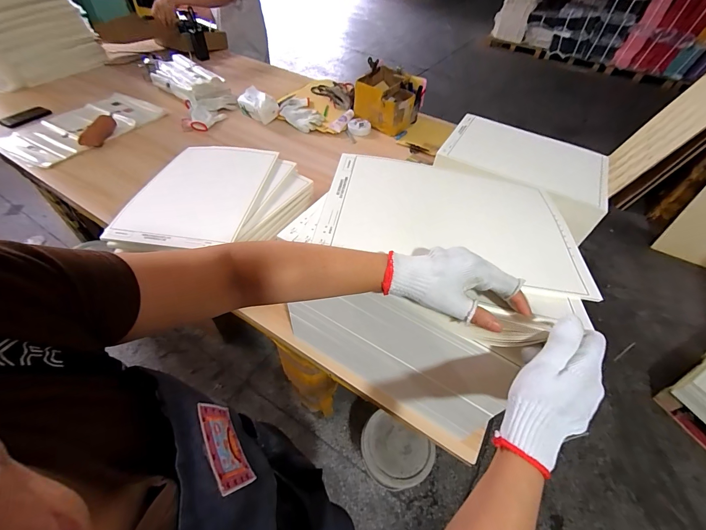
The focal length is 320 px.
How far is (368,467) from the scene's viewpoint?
1.066 meters

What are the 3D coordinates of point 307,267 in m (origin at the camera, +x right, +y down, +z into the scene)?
(-0.052, 0.003, 0.367)

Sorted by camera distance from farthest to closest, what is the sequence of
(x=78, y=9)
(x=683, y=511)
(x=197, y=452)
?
(x=78, y=9)
(x=683, y=511)
(x=197, y=452)

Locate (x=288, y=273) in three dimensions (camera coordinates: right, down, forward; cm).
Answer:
(-7.4, 0.9, 36.5)

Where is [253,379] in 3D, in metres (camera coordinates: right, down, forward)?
(-0.450, 0.516, 1.430)

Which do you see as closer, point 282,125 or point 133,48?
point 282,125

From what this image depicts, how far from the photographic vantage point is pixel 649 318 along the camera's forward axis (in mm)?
1738

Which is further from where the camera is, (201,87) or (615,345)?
(615,345)

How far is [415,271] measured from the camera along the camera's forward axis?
0.357 m

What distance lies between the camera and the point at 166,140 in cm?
119.2

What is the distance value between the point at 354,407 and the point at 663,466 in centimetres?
128.4

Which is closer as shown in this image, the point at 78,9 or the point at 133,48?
the point at 78,9

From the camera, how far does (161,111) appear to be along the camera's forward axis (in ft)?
4.218

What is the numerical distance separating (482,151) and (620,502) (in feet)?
4.736

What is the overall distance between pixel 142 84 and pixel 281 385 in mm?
1505

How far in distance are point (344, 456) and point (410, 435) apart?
1.077 feet

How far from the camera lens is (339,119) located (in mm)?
1296

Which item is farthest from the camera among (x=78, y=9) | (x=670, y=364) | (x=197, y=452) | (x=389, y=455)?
(x=670, y=364)

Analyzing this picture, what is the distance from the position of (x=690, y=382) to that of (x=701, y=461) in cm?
31.2

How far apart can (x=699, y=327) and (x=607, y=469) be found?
1015 mm

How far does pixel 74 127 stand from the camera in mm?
1145

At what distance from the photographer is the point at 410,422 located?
60.3 centimetres

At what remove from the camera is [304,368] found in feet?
2.800
